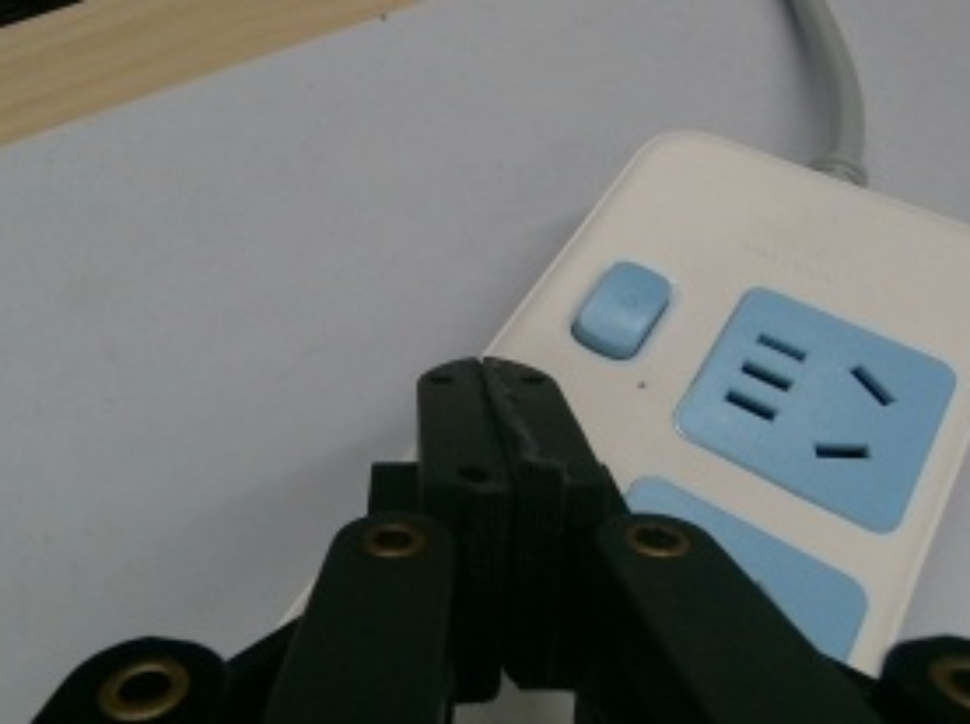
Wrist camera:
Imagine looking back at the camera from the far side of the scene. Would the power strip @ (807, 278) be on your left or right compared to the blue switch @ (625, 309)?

left

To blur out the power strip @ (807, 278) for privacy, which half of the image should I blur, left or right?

right

